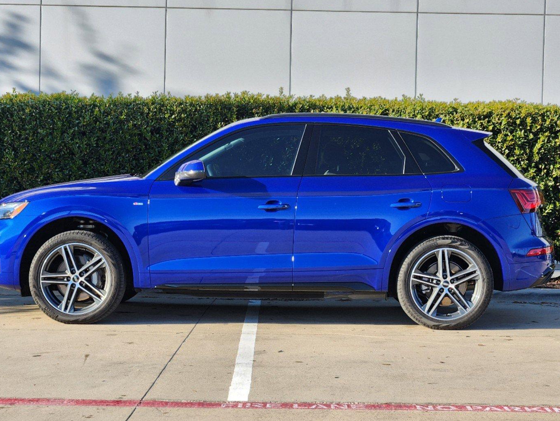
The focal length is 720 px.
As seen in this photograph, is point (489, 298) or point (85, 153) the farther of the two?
point (85, 153)

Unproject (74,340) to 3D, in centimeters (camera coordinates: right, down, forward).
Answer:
(-165, 104, 574)

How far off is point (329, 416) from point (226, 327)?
2.52 m

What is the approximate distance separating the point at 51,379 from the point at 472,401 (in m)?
2.63

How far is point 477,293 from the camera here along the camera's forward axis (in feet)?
20.7

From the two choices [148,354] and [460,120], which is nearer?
[148,354]

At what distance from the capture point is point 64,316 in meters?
6.31

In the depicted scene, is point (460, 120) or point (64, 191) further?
point (460, 120)

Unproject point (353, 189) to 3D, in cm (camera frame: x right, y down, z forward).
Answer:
(63, -18, 619)

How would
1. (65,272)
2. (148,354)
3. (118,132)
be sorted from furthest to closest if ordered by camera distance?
(118,132) → (65,272) → (148,354)

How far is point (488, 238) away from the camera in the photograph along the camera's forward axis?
6.26m

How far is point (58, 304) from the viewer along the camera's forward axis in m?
6.35

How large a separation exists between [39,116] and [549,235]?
20.8ft

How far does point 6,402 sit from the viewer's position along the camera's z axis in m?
4.11

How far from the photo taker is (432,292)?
6.35 m

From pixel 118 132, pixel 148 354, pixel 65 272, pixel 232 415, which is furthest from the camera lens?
pixel 118 132

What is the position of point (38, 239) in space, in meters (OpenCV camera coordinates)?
(-2.18, 0.26, 6.49)

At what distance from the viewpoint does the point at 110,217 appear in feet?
20.3

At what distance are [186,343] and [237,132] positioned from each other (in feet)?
6.33

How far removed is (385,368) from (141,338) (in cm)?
205

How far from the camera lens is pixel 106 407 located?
4058 millimetres

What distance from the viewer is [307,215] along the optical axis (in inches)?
241

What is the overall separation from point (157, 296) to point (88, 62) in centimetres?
590
